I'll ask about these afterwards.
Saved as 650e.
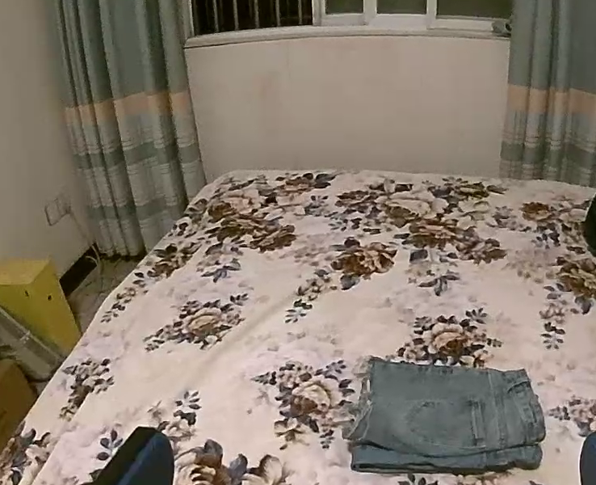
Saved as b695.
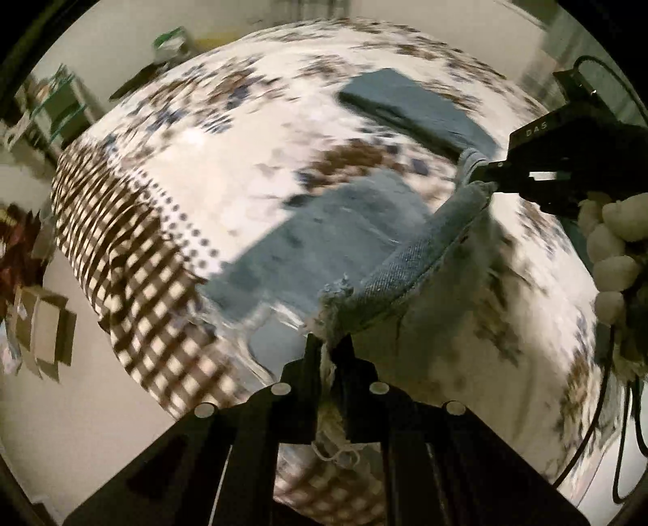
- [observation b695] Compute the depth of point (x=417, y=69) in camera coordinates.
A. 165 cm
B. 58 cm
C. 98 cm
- B. 58 cm
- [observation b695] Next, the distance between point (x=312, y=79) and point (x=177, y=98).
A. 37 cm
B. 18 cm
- A. 37 cm
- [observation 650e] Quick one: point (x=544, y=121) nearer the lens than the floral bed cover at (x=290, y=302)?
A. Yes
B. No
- B. No
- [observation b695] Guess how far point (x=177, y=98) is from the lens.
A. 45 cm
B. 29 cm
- A. 45 cm
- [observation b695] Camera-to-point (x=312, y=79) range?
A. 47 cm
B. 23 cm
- A. 47 cm
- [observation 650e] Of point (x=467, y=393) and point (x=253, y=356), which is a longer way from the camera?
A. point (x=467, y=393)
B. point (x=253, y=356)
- B. point (x=253, y=356)
